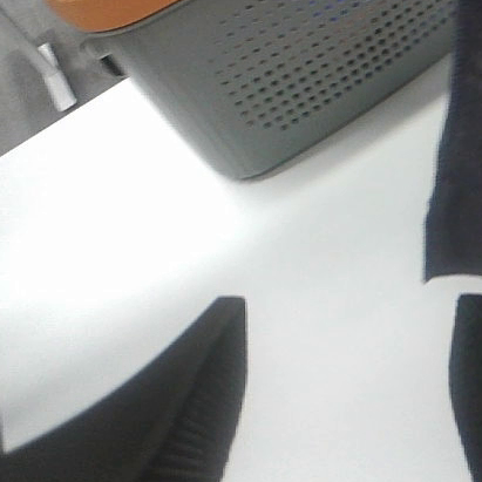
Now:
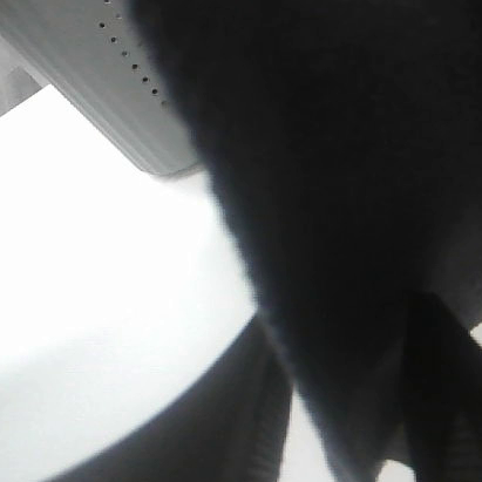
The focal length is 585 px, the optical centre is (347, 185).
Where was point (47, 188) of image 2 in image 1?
[132, 184]
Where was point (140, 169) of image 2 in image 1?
[221, 174]
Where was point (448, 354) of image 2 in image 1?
on the gripper
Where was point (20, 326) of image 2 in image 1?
[126, 301]
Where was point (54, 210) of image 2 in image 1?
[142, 204]
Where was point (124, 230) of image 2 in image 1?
[210, 225]
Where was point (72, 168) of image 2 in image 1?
[153, 168]
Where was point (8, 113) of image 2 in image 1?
[82, 113]
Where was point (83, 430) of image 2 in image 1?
hidden
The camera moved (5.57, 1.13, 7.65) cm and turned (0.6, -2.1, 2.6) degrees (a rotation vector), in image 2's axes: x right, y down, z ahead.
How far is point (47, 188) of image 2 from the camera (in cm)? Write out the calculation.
Match in image 1: (132, 184)
Lens distortion: small
With the camera's turn undone = (132, 184) rotated by (-0.6, 2.1, -2.6) degrees = (156, 199)
Parallax in x = 156 - 47 = 109 px
Pixels from centre = 156 - 347 = -191 px
Depth = (focal length · move right - pixels from centre · move ahead) / parallax = (585 · 5.57 - (-191) · 7.65) / 109 = (3258.45 - (-1461.15)) / 109 = 4719.6 / 109 = 43.3 cm
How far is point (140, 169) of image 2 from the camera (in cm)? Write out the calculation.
Match in image 1: (221, 174)
Lens distortion: small
With the camera's turn undone = (221, 174) rotated by (-0.6, 2.1, -2.6) degrees = (243, 185)
Parallax in x = 243 - 140 = 103 px
Pixels from centre = 243 - 347 = -104 px
Depth = (focal length · move right - pixels from centre · move ahead) / parallax = (585 · 5.57 - (-104) · 7.65) / 103 = (3258.45 - (-795.6)) / 103 = 4054.05 / 103 = 39.4 cm
